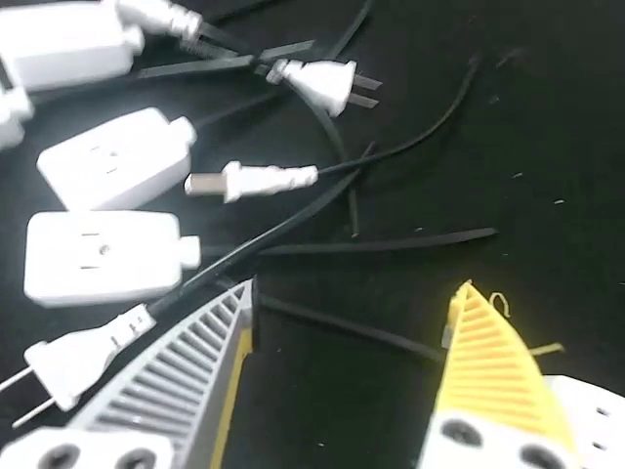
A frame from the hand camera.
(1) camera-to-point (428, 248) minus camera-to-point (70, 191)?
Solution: 34 millimeters farther.
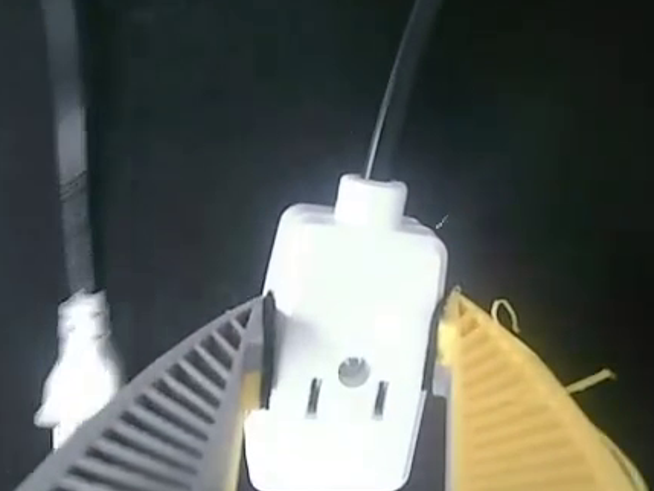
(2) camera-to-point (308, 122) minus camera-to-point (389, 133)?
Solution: 66 millimeters farther.
